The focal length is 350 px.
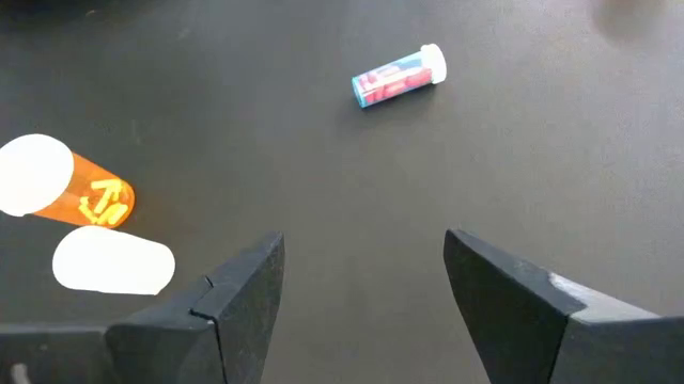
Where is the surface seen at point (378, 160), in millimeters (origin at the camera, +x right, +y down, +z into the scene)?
(27, -21, 241)

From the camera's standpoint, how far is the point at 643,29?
0.834ft

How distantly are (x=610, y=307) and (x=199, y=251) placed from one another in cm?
22.4

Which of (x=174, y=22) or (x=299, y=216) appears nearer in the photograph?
(x=299, y=216)

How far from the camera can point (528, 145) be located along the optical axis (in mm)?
234

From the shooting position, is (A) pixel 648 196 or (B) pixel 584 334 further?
(A) pixel 648 196

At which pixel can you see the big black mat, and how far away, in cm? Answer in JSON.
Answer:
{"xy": [342, 150], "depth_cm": 24.7}

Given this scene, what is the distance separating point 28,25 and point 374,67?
32.6 centimetres

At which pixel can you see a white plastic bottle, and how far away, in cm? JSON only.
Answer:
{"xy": [112, 262], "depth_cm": 18.0}

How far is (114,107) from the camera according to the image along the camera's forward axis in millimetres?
280

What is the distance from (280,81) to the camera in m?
0.272

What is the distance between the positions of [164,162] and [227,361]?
0.752ft

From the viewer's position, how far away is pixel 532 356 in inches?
2.63

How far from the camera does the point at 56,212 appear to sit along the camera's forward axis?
0.194 m

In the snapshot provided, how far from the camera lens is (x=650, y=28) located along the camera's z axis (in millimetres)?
254

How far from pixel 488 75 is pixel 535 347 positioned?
0.764 ft

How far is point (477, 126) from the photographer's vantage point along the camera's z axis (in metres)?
0.242

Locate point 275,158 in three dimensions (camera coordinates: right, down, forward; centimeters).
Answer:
(-4.7, -2.4, 25.0)

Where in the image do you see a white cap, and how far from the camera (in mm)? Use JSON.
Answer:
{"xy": [32, 174], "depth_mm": 189}

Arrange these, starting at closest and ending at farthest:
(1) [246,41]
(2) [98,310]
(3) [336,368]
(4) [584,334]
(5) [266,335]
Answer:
(4) [584,334] → (5) [266,335] → (3) [336,368] → (2) [98,310] → (1) [246,41]
